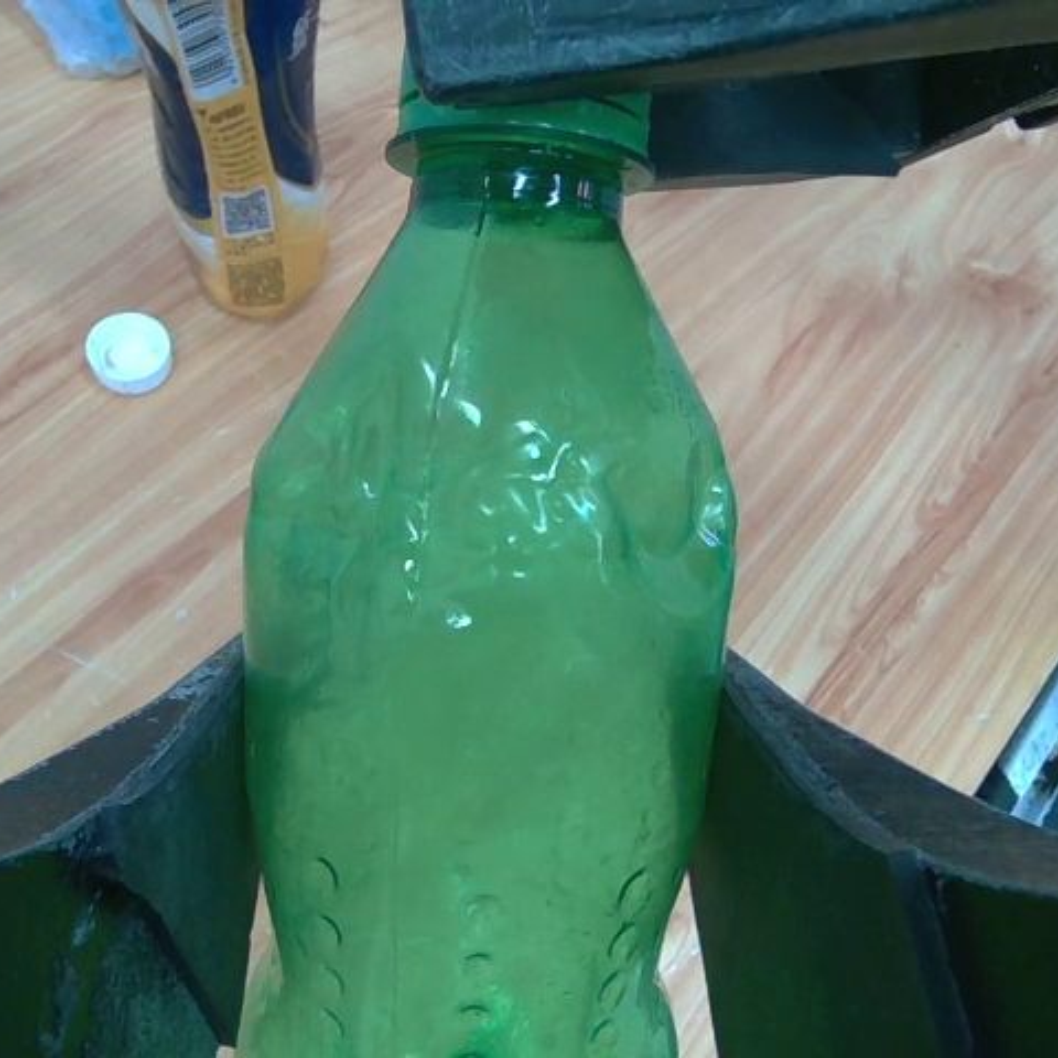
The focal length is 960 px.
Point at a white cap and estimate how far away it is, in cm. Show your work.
Pixel: (128, 340)
Edge pixels: (87, 353), (170, 353)
Size in the image = 170 - 87 = 83 px
Real size: about 3.1 cm
Depth = focal length * real size / size in the image = 960 * 3.1 / 83 = 35.9 cm
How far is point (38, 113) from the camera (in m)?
0.411
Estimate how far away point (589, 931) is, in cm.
10.3
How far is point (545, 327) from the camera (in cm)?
10.2
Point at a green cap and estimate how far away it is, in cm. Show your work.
Pixel: (602, 126)
Edge pixels: (399, 114), (647, 153)
Size in the image = sqrt((647 - 399)^2 + (153 - 114)^2) = 251 px
Real size: about 2.9 cm
Depth = focal length * real size / size in the image = 960 * 2.9 / 251 = 11.1 cm
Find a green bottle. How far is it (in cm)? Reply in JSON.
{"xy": [492, 560], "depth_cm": 9.5}
